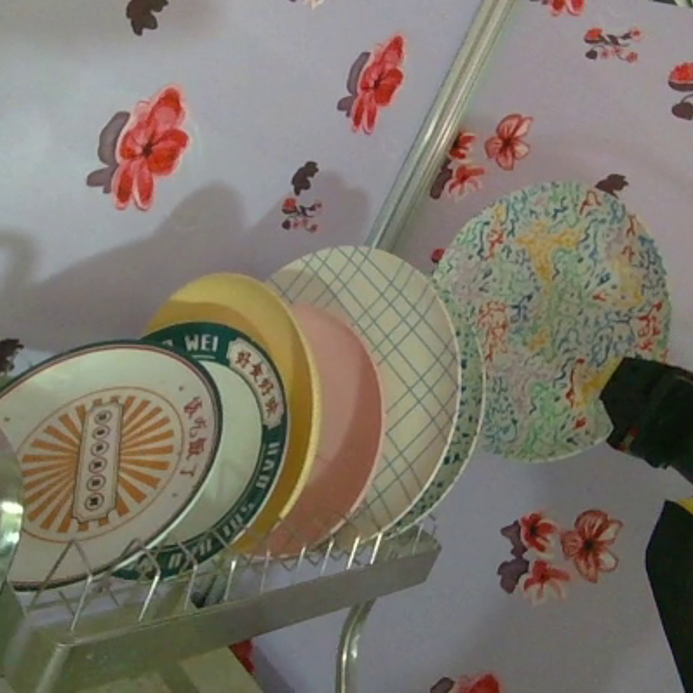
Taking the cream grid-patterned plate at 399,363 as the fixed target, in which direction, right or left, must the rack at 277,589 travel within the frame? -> right
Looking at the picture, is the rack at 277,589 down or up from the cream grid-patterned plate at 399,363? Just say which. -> down
